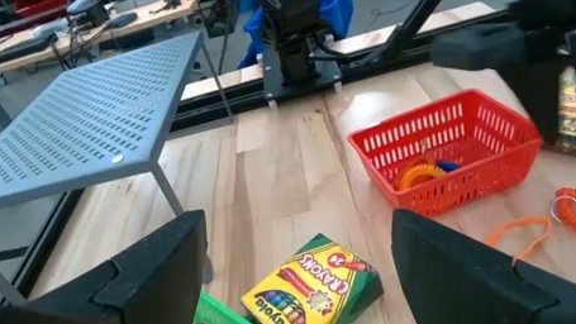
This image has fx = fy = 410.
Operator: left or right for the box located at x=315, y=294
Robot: Right.
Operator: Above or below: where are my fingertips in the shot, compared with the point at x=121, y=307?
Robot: Above.
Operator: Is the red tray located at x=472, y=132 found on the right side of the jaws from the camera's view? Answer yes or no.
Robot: Yes.
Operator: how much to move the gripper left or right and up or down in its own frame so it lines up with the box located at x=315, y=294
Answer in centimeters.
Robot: Right by 3.1 centimeters; down by 16.1 centimeters.
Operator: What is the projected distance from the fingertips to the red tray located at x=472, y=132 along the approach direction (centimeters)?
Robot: ~34.4 centimeters.
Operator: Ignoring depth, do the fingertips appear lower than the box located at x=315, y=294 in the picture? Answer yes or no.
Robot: No.
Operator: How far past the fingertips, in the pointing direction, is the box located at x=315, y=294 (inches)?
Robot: ~7.1 inches.
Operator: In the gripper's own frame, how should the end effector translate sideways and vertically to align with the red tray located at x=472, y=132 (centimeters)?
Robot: Right by 22.2 centimeters; down by 7.2 centimeters.
